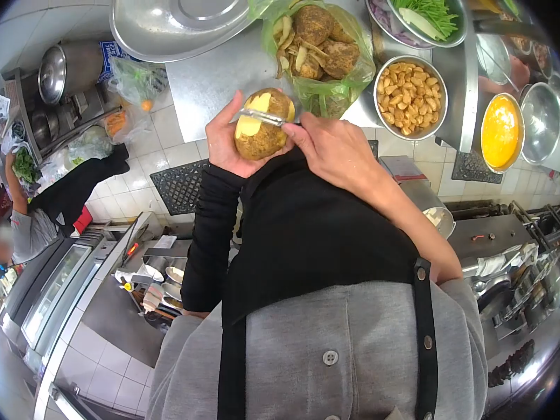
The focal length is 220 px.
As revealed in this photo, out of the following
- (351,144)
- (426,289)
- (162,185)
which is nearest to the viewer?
(426,289)

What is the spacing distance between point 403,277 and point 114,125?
1.838 m

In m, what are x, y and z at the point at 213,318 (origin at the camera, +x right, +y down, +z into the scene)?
(-0.077, 0.129, 0.222)

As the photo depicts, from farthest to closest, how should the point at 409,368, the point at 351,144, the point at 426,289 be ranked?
1. the point at 351,144
2. the point at 426,289
3. the point at 409,368

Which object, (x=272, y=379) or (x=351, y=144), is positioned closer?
(x=272, y=379)

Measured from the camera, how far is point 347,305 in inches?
6.93

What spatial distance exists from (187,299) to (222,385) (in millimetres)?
230

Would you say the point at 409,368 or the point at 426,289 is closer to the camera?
the point at 409,368

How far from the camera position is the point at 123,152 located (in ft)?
4.750

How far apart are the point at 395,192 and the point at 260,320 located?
0.244 m

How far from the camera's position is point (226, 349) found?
16.9 centimetres

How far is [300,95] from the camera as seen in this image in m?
0.364

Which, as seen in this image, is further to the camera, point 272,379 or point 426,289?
point 426,289

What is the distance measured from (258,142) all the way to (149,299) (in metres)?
0.951

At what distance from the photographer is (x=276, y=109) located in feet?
0.915

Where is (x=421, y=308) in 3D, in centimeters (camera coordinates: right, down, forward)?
(14.7, 9.9, 16.8)

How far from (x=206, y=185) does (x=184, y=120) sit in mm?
255

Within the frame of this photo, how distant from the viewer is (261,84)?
394 mm

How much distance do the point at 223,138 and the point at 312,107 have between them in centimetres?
19.4

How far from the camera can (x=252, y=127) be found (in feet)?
0.912

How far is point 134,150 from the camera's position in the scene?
1446mm

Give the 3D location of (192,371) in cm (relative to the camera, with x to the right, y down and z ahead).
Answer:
(-8.4, 16.0, 15.5)

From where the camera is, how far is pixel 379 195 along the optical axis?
0.275 metres
